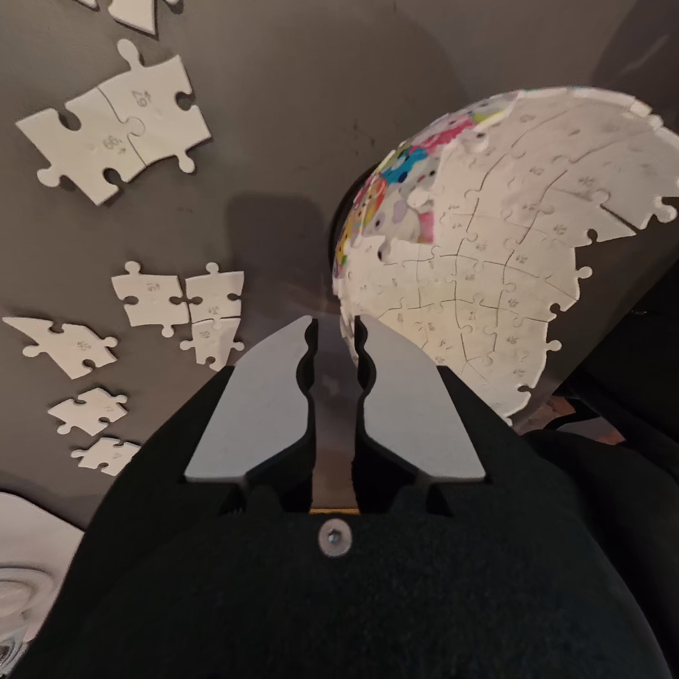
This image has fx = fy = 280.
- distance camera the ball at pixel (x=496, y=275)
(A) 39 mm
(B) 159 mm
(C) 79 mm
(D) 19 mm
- B
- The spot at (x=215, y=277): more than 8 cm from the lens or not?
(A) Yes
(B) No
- A
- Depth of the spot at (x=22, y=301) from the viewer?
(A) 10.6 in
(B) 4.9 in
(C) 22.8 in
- B
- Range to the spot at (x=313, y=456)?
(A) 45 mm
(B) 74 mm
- B
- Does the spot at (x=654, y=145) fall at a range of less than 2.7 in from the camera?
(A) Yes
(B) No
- B
